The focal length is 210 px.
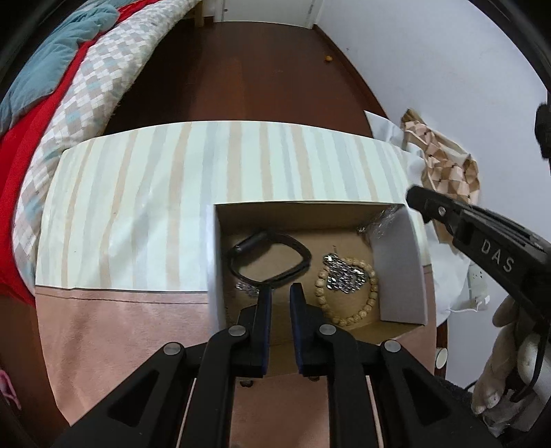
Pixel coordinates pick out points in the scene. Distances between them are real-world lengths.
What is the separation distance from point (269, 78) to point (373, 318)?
120.3 centimetres

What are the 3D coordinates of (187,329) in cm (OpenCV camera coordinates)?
(-8.7, 9.2, 17.6)

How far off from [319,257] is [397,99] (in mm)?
1088

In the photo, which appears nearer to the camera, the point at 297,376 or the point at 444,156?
the point at 297,376

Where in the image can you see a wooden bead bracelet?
(348,293)

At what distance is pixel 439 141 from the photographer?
591 millimetres

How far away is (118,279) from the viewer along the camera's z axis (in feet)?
0.559

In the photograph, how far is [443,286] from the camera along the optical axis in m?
0.540

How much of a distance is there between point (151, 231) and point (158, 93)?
103.5 cm

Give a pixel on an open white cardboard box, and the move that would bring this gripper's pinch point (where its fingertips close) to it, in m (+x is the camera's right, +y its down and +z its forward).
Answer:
(401,275), offset (0.128, 0.008, 0.056)

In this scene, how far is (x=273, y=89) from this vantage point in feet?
2.983

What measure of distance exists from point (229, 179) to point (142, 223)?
0.357 ft

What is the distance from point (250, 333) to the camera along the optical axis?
0.081 meters

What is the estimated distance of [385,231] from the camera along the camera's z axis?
21.0 centimetres

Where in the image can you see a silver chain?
[341,275]

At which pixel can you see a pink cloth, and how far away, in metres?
[121,337], 0.155 metres

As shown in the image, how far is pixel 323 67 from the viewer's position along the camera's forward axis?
108.2cm

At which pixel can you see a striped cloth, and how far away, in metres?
(172, 206), 0.203 metres

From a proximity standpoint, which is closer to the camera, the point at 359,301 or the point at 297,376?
the point at 297,376

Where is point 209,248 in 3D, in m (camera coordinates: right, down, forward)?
(-0.044, 0.010, 0.132)

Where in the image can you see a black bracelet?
(269, 255)

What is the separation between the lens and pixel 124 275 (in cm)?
17.3

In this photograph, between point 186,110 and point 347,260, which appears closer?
point 347,260
